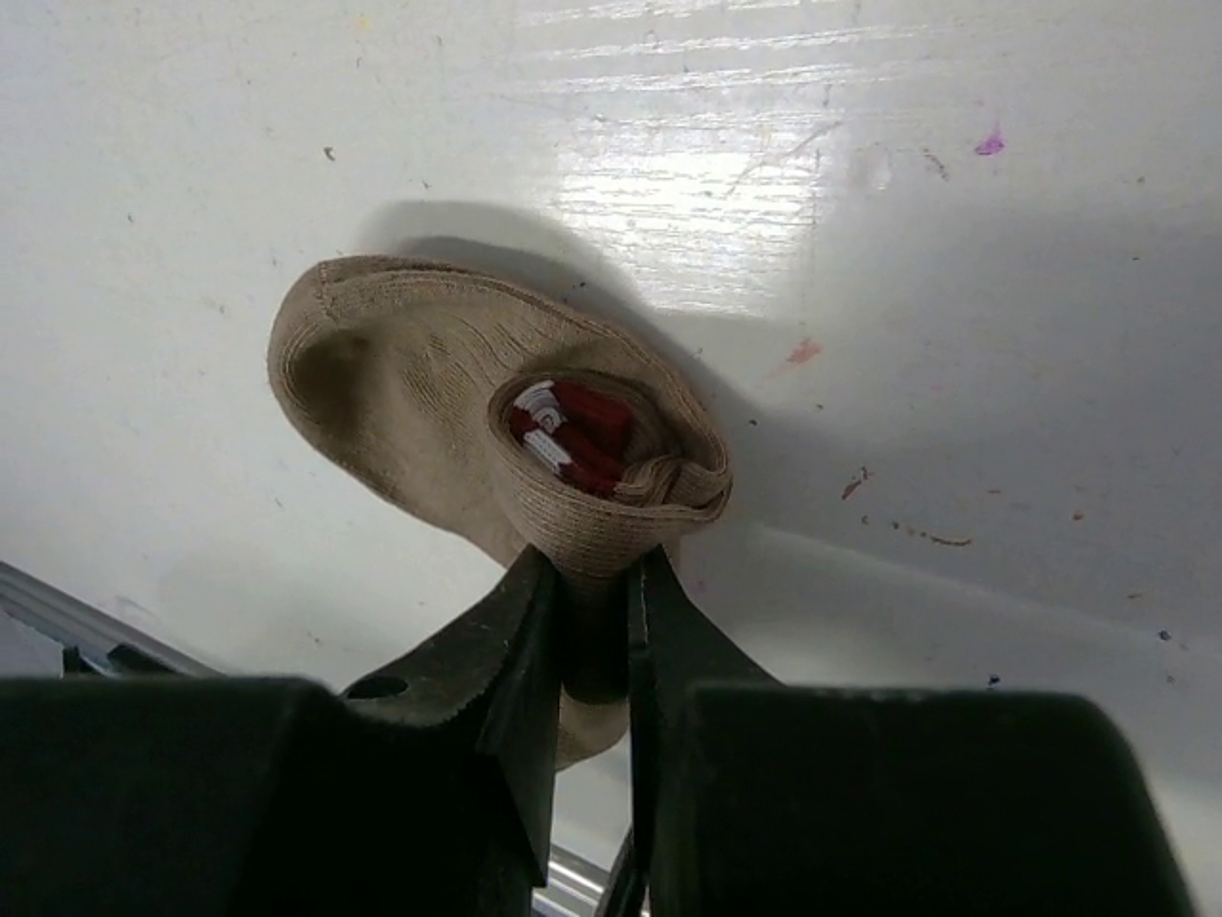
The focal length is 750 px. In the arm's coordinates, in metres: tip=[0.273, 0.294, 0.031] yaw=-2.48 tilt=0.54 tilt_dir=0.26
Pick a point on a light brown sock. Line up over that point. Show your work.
Light brown sock: pixel (401, 362)
Spot straight below the gripper: (648, 488)
Gap right in the picture ≈ -0.055 m
Gap up in the picture ≈ 0.022 m
Picture right, in the arm's axes = (cos(yaw), sin(yaw)) = (cos(-2.48), sin(-2.48)) = (-0.789, -0.614)
Picture up, in the arm's axes = (-sin(yaw), cos(yaw)) = (0.614, -0.789)
Move = gap right * picture right + gap up * picture up = -0.055 * (-0.789, -0.614) + 0.022 * (0.614, -0.789) = (0.057, 0.016) m
Goal = tip + move = (0.273, 0.294) + (0.057, 0.016) = (0.330, 0.310) m
Distance to move = sqrt(0.057^2 + 0.016^2) = 0.059 m
Lined up to begin with (within 0.02 m)? 0.059 >= 0.02, so no
